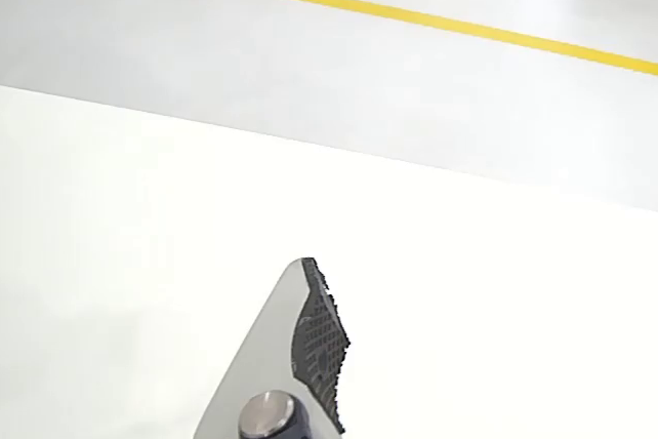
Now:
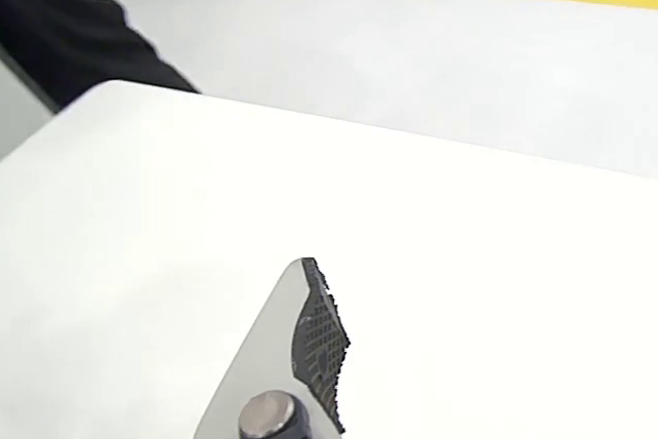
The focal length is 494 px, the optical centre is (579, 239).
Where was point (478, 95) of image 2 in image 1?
[296, 110]
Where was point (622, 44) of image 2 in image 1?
[459, 69]
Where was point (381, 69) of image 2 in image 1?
[175, 74]
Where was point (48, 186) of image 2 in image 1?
out of view
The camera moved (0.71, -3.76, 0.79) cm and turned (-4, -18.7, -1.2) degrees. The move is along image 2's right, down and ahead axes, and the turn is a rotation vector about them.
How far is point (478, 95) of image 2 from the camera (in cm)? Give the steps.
Match in image 1: (296, 110)
Lens distortion: small
With the camera's turn undone = (296, 110) rotated by (4, 18.7, 1.2) degrees = (481, 86)
Disparity in y = 86 − 95 = -9 px, too small to triangulate
Depth ≈ 162.9 cm
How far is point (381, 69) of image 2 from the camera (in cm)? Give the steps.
Match in image 1: (175, 74)
Lens distortion: too large to triangulate
Depth ≈ 178.3 cm
